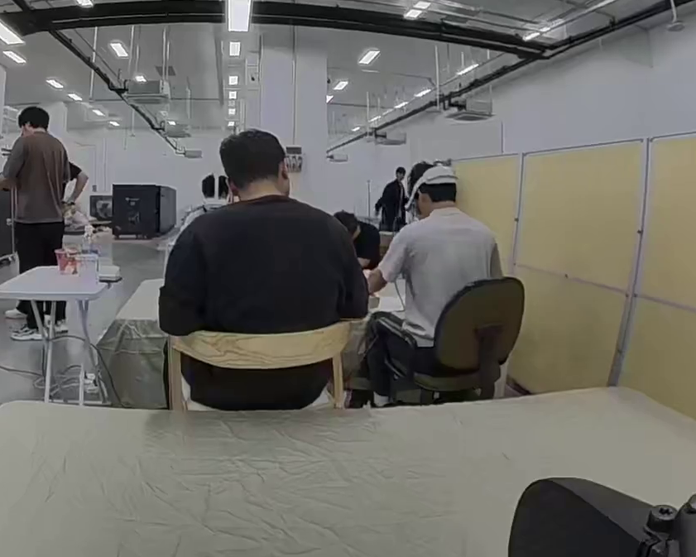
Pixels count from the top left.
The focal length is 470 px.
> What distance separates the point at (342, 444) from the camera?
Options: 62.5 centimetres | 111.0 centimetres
111.0 centimetres
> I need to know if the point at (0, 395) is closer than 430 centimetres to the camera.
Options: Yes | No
Yes
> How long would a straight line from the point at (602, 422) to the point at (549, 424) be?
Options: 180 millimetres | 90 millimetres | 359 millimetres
180 millimetres
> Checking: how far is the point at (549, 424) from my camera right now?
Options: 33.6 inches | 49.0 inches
49.0 inches
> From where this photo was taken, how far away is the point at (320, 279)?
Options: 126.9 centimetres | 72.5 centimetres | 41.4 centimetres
126.9 centimetres
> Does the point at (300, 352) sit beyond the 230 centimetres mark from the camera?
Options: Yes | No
No
